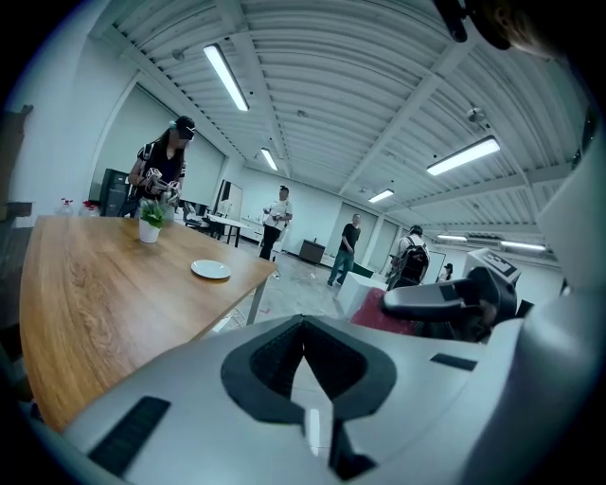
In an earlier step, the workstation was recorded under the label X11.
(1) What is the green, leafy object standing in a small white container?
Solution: A potted plant.
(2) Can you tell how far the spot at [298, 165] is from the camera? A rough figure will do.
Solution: 4.0 m
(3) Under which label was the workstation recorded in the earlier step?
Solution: The workstation was recorded under the label X11.
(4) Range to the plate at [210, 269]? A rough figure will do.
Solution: 0.5 m
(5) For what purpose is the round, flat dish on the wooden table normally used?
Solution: Serving or holding food.
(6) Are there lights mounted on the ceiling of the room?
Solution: Yes, there are lights mounted on the ceiling.
